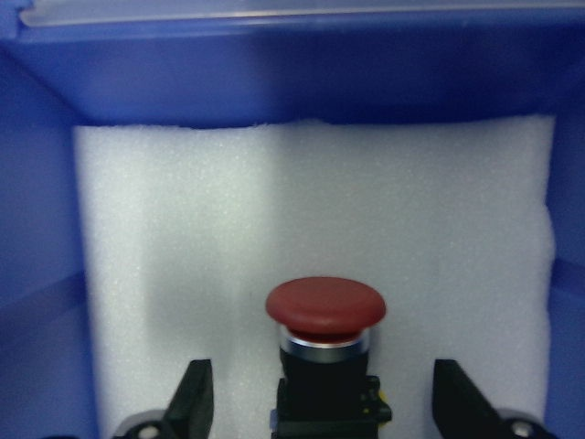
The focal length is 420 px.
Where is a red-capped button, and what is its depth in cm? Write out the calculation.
Pixel: (322, 308)
Endpoints: (266, 309), (385, 309)
Size in pixels = 385 - 266 = 119 px
True size ≈ 3.8 cm
Distance from the camera = focal length * true size / size in pixels = 420 * 3.8 / 119 = 13.4 cm
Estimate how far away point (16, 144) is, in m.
0.12
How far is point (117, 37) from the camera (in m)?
0.11
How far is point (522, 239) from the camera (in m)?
0.15
